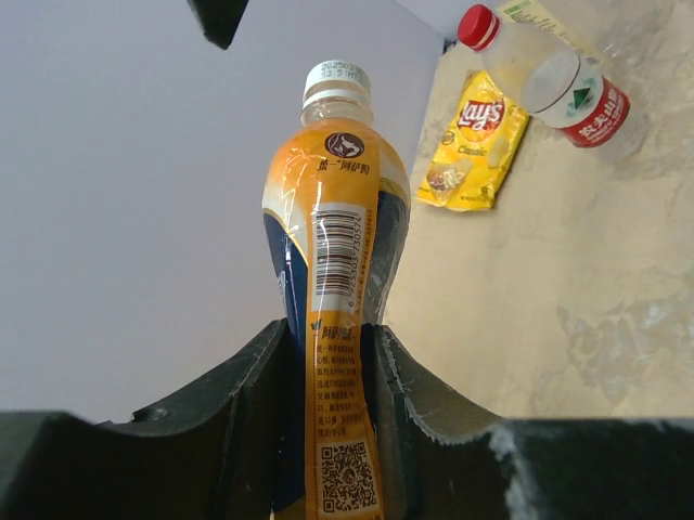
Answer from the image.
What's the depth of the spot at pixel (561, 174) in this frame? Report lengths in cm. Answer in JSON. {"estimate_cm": 51.2}
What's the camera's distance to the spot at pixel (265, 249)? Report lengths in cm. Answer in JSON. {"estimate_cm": 69.5}
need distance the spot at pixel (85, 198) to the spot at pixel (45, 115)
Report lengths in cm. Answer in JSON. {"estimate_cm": 11.2}
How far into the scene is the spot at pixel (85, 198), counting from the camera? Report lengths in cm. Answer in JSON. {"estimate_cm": 56.4}
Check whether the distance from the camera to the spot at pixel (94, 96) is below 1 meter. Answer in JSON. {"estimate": true}
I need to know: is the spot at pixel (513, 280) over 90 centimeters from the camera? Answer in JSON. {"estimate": false}
